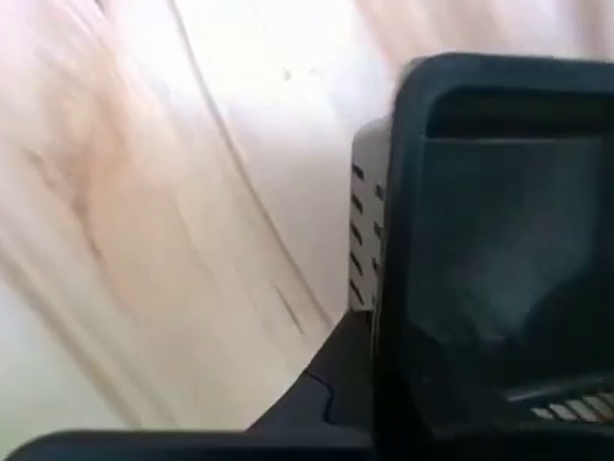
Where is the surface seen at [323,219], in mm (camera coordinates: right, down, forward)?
(6, -4, 168)

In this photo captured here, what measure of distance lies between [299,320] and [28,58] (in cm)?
11.4

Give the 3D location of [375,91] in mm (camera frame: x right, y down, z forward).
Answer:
(23, -48, 169)

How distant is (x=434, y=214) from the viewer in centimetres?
13.7

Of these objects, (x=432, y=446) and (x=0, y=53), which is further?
(x=0, y=53)

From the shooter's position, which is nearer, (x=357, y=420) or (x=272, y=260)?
(x=357, y=420)

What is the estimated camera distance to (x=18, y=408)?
147 millimetres

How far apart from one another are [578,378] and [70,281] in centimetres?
17.1

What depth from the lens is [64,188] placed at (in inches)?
5.69

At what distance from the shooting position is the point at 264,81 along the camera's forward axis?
0.158 metres

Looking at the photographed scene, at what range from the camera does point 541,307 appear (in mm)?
155

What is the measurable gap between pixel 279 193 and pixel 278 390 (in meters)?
0.069

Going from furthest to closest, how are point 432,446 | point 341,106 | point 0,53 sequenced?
point 341,106, point 0,53, point 432,446

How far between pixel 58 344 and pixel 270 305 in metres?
0.067

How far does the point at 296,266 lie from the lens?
0.550 feet

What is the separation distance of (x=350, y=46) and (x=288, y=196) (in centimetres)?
5.4

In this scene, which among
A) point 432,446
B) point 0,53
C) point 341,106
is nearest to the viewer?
point 432,446

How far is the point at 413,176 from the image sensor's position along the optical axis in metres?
0.084

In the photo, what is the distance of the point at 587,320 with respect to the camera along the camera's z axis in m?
0.161

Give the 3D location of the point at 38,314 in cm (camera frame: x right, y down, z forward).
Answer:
(-8.1, 2.5, 14.6)

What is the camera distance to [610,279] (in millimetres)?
159

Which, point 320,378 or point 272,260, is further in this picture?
point 272,260

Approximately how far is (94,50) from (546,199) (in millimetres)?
141
